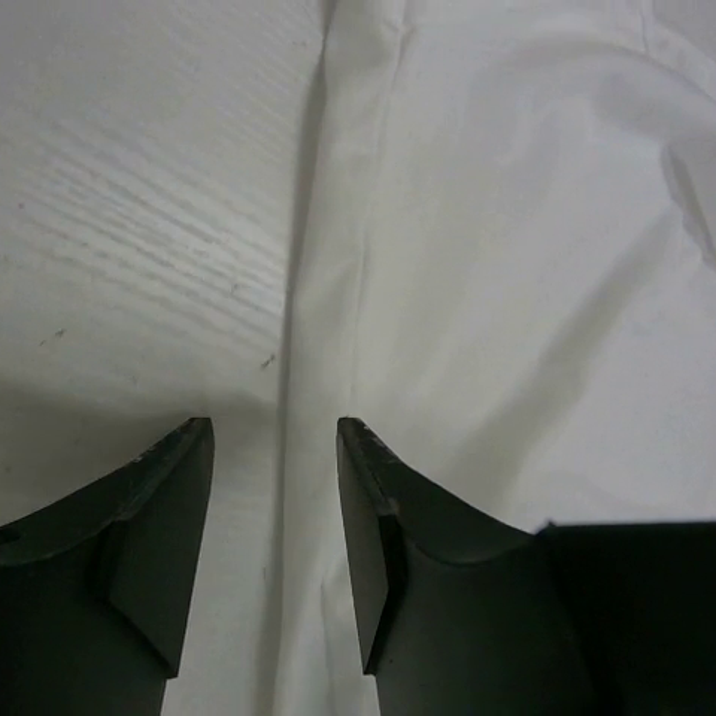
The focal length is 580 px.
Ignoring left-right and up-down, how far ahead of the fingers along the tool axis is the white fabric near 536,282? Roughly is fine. Approximately 8 centimetres
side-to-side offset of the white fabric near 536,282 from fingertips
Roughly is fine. Right 10 centimetres
